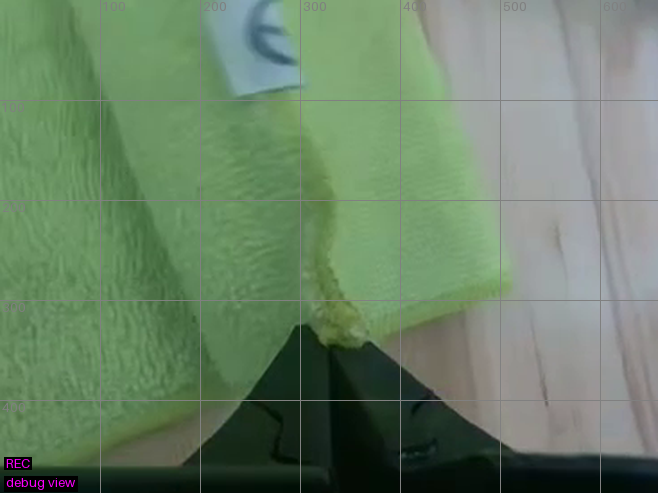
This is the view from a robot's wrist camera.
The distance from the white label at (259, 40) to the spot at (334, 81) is 43mm.
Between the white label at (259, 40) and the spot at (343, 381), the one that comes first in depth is the spot at (343, 381).
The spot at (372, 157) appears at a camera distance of 162mm.
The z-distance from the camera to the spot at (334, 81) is 164mm.
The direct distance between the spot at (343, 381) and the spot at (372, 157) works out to 91mm.
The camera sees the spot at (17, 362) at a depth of 109mm.
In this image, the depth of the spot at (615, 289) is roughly 229mm.
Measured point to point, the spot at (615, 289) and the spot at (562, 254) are 31mm apart.
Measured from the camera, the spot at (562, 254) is 216mm away.
